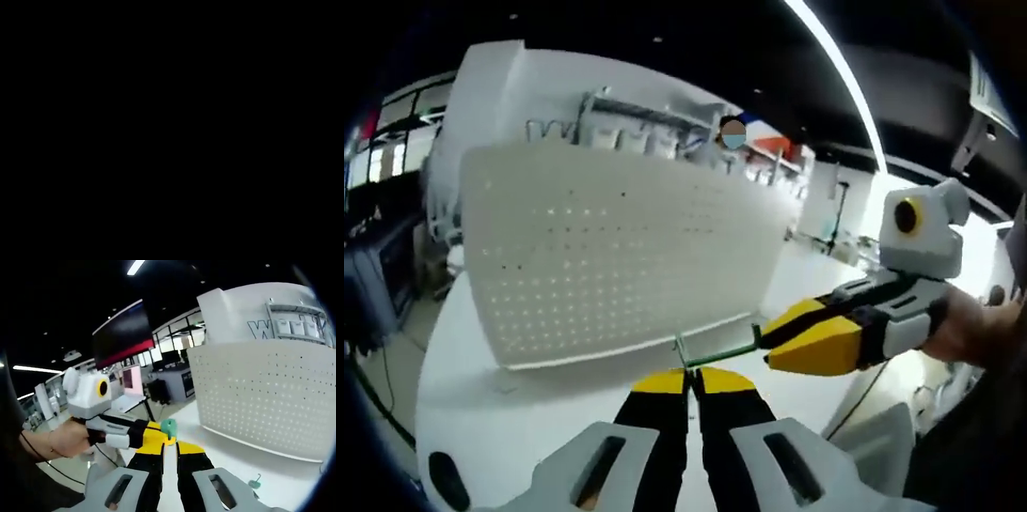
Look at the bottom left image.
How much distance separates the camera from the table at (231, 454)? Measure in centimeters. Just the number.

31.5

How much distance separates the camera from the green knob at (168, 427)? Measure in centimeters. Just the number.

15.3

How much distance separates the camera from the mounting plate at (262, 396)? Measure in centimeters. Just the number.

23.7

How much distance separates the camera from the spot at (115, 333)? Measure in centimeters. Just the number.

63.5

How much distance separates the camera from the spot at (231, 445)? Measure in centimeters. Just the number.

35.4

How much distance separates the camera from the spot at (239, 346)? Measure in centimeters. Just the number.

24.8

